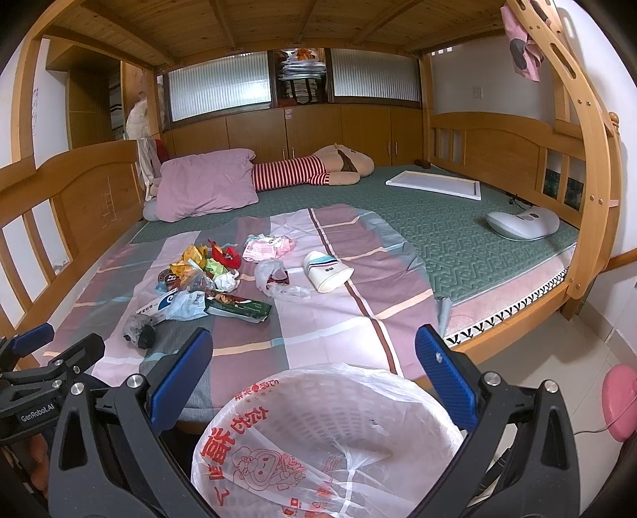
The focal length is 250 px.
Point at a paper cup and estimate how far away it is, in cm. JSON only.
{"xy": [326, 272], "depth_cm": 47.7}
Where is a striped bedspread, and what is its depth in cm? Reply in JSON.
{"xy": [368, 320], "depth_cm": 39.1}
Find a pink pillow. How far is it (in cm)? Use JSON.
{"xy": [211, 182], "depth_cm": 103.8}
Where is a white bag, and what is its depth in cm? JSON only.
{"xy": [339, 439], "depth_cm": 30.9}
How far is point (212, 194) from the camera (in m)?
1.005
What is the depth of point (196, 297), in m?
0.407
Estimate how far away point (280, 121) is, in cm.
140.7
